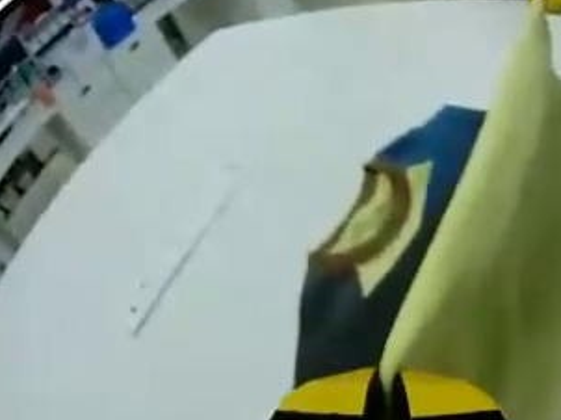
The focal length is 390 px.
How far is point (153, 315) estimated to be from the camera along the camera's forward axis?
0.430 m

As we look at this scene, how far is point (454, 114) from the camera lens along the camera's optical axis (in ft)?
1.294

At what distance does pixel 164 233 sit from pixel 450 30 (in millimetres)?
520

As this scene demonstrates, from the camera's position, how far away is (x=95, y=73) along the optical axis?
6.635 ft

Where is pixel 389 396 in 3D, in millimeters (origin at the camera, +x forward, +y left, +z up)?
(108, -30, -58)

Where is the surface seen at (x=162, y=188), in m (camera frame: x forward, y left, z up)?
(0.600, 0.186, 0.032)

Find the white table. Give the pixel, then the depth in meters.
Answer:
(127, 419), 0.354 meters

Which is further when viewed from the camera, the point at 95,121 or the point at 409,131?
the point at 95,121

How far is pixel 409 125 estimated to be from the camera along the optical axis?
42.8 cm

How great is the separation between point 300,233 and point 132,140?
55.9 centimetres

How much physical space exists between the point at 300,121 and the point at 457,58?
23.8 cm

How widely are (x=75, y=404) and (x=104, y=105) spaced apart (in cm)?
202.2

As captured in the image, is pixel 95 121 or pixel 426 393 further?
pixel 95 121

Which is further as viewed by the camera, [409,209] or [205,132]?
[205,132]

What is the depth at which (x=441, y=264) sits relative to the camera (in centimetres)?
12.9

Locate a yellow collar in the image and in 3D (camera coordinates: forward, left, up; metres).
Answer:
[378,220], at (0.355, -0.089, -0.009)

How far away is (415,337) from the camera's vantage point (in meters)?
0.117

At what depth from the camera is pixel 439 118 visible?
40.2cm

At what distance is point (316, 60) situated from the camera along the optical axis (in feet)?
2.126
